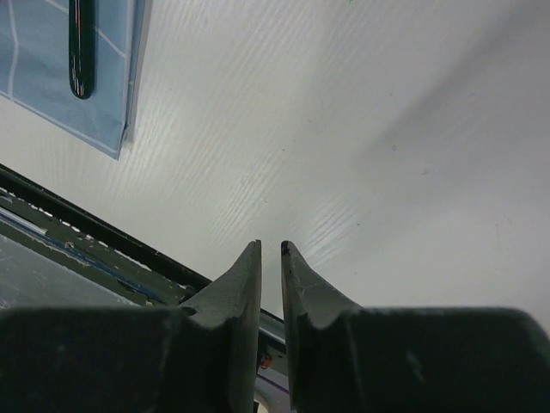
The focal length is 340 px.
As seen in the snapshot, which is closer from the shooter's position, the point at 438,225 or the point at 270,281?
the point at 438,225

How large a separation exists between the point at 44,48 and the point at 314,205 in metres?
0.207

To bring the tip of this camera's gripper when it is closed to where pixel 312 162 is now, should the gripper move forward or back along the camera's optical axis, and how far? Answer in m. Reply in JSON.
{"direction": "forward", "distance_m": 0.071}

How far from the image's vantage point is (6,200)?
375 millimetres

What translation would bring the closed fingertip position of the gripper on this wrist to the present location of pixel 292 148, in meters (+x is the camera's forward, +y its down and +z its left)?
(0.068, -0.055, -0.013)

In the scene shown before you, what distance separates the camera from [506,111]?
165 millimetres

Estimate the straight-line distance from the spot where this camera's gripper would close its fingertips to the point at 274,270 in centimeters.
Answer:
17.9

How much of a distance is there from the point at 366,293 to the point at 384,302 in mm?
19

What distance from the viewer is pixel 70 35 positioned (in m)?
0.194

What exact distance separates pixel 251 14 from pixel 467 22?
10.0 centimetres

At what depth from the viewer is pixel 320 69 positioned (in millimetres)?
177

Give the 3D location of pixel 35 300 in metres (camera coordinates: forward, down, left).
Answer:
(0.597, 0.167, 0.430)

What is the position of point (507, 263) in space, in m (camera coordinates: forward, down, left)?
(0.235, 0.040, -0.164)

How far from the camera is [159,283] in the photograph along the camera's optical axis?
409 mm

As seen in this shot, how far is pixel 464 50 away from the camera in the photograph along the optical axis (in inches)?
6.00

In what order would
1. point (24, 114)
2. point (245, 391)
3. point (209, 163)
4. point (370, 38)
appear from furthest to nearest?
point (24, 114) > point (209, 163) > point (370, 38) > point (245, 391)

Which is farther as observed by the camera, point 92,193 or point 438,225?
point 92,193

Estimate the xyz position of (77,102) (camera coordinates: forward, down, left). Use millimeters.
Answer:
(232, -73, 138)

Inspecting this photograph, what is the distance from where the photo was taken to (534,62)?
0.487 feet

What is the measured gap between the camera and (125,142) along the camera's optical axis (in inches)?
10.12

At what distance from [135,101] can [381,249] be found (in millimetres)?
209

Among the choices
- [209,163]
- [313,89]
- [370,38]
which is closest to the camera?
[370,38]

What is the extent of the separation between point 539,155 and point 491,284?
0.390ft

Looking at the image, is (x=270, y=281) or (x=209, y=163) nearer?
(x=209, y=163)

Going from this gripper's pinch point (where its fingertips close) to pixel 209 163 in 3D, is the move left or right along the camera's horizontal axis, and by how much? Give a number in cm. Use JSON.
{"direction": "left", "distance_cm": 4.7}

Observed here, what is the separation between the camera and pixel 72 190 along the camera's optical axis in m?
0.325
